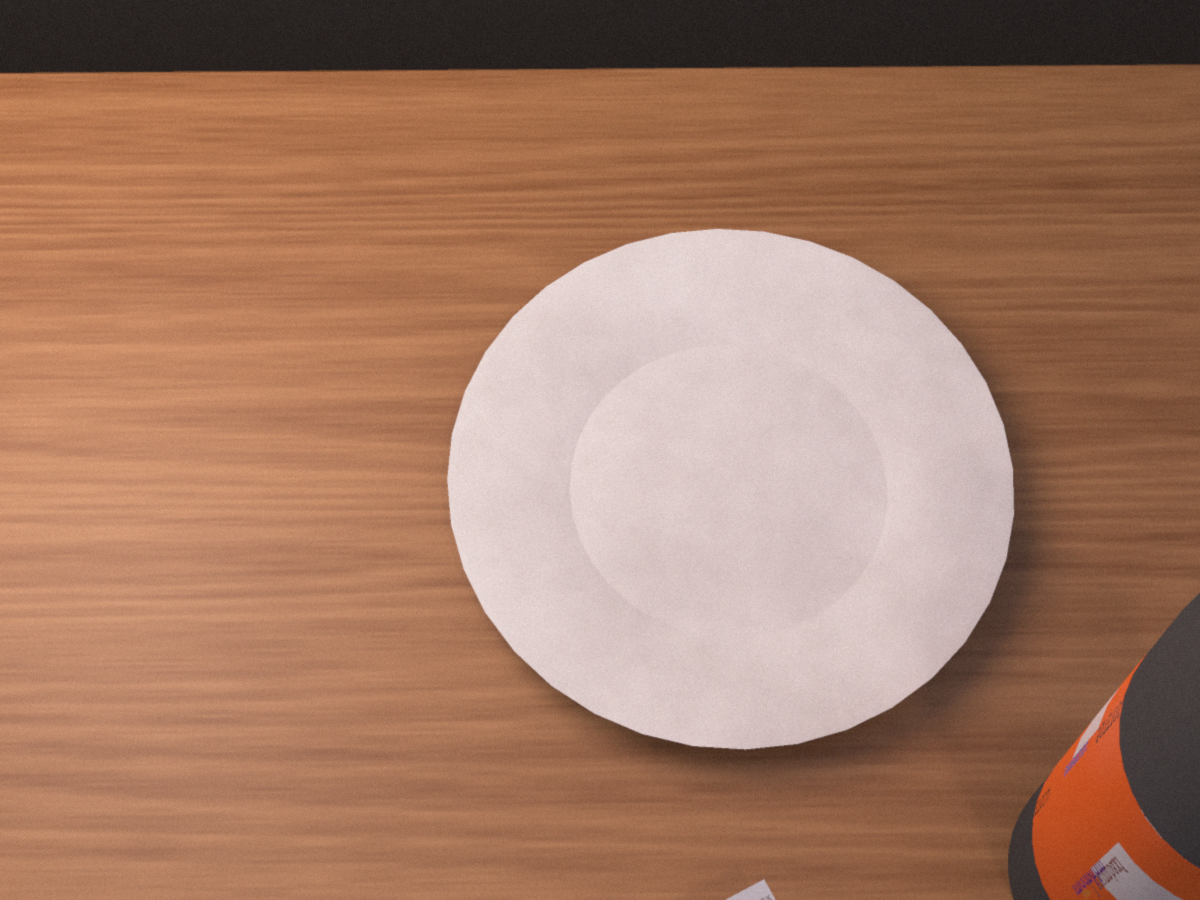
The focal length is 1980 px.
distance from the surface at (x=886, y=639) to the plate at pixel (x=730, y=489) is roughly 3.1 inches
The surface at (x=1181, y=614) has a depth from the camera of 19.3 inches.
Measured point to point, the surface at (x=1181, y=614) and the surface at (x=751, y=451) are 9.4 inches apart.
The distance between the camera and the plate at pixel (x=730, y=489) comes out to 27.6 inches.
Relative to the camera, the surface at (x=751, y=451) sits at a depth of 27.9 inches.
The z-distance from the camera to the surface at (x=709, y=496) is 27.6 inches.
